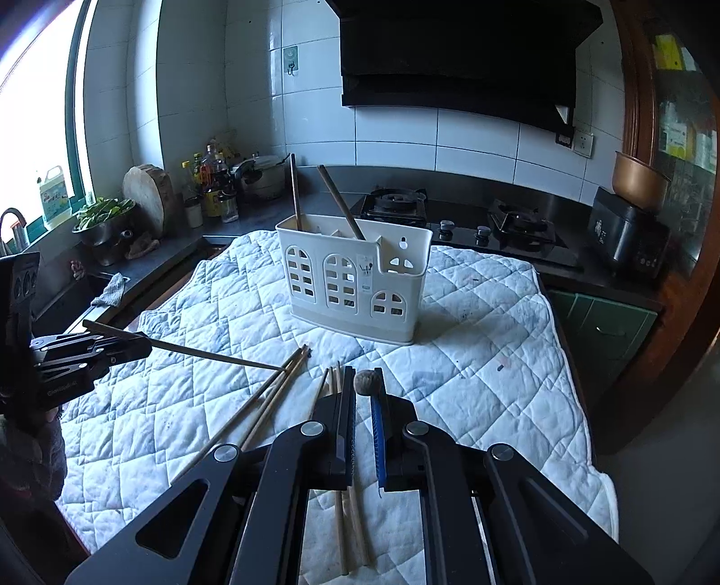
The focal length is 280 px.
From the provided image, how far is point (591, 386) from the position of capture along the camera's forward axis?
27.69 inches

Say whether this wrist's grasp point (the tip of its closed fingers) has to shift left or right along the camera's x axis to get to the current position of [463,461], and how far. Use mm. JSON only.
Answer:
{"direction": "right", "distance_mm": 29}

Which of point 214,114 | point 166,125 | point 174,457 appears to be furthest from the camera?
point 214,114

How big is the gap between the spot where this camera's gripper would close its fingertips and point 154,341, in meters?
0.185

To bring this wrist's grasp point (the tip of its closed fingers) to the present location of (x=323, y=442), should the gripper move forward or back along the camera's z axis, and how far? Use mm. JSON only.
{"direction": "back", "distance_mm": 51}

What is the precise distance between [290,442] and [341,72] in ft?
3.703

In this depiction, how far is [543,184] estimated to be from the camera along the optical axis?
85.8 cm

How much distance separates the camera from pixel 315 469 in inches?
2.74

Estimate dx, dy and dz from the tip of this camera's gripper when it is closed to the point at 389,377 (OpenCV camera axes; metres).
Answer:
(0.036, 0.049, 0.194)

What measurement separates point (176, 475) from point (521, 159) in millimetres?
1286

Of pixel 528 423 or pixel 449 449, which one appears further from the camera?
pixel 528 423

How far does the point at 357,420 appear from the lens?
277 mm

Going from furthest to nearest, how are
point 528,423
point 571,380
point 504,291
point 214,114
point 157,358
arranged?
point 214,114
point 504,291
point 157,358
point 571,380
point 528,423

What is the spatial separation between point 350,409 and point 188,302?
482 millimetres

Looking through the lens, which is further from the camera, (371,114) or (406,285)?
(371,114)

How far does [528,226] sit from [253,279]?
2.610 ft

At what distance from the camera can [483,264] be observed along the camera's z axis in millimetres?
538

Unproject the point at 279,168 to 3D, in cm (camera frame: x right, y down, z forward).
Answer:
(-32.5, -56.3, 100.5)

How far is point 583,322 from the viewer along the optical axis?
0.597 metres

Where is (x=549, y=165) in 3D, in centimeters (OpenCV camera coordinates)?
(75.9, -56.0, 80.4)

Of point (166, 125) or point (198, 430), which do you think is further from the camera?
point (166, 125)

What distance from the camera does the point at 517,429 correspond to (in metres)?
0.248

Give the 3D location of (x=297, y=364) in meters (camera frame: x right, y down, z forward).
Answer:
(-0.076, 0.072, 0.334)

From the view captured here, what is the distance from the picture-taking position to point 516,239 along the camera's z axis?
2.375 ft

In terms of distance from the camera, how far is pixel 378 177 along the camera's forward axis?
1038mm

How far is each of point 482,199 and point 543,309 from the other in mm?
728

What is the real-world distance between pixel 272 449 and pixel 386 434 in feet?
0.120
